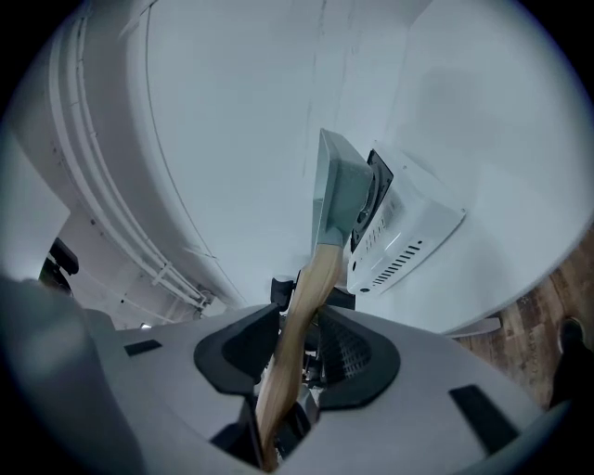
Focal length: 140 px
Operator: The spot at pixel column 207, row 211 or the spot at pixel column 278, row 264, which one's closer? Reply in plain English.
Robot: I'd say the spot at pixel column 207, row 211.
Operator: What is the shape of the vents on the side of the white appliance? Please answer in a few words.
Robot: Narrow, elongated slots
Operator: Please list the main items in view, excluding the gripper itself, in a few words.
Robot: Wooden-handled utensil, white appliance, table, pipes, floor
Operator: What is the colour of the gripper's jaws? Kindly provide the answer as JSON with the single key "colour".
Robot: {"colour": "black"}
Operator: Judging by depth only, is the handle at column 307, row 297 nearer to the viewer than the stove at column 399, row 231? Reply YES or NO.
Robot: YES.
